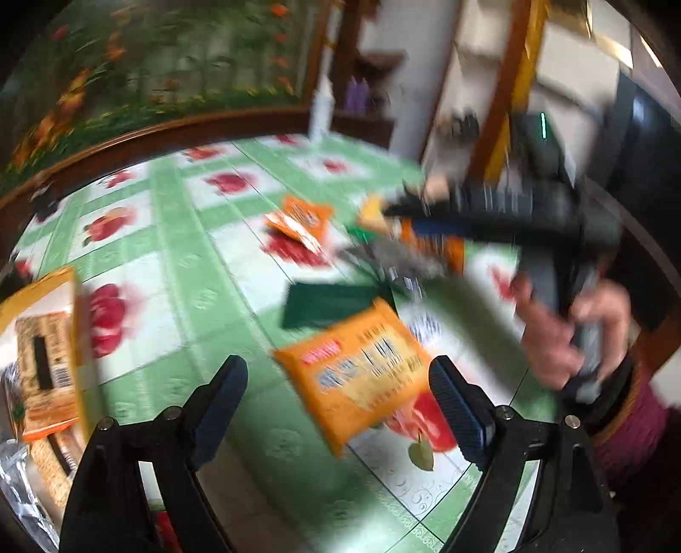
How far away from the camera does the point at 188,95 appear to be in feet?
2.673

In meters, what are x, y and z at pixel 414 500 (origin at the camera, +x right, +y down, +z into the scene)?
(0.049, 0.137, 0.120)

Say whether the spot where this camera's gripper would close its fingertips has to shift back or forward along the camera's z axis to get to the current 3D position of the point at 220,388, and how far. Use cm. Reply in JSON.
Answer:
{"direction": "back", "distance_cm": 4.8}

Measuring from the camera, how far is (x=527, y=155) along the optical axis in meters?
0.126

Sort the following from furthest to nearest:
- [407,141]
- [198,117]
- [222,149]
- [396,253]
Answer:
[407,141], [198,117], [222,149], [396,253]

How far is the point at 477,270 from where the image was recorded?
1.017 ft

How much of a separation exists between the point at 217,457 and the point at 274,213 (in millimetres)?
281

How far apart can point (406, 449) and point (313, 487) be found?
2.61 inches

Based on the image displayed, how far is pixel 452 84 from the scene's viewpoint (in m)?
0.957

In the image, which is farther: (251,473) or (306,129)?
(306,129)

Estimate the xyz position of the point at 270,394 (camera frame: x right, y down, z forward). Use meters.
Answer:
(-0.046, 0.073, 0.162)

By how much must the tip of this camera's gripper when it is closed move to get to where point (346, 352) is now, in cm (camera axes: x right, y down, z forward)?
(0.5, 0.9, 3.8)

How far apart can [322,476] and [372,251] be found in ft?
0.703

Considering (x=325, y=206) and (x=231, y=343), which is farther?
(x=325, y=206)

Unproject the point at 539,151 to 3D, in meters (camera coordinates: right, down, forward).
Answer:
(0.132, -0.089, 0.117)

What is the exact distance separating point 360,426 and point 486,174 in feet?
4.541

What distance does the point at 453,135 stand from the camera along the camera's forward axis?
3.672 feet

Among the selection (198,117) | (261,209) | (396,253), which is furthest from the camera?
(198,117)

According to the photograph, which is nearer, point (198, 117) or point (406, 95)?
point (198, 117)

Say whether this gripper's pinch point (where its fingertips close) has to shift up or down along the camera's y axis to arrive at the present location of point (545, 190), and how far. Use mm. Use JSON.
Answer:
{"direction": "up", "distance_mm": 89}

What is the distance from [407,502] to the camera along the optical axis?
119mm

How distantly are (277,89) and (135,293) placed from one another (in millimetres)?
1387

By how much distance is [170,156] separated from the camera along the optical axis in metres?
0.441

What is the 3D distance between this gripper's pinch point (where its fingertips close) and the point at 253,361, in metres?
0.079

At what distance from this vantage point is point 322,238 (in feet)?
0.953

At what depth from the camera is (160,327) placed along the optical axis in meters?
0.177

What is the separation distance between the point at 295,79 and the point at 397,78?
722 mm
